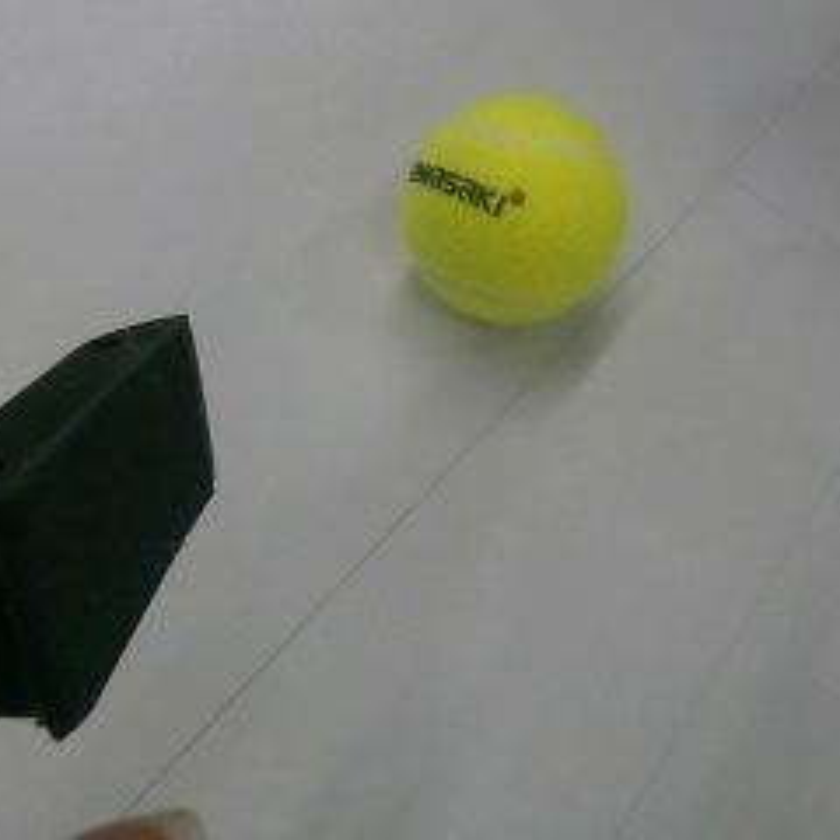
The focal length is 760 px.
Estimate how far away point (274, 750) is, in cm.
18.1
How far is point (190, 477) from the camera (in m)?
0.09
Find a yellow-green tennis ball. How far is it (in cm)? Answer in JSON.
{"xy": [512, 201], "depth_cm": 19.9}
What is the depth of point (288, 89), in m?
0.29
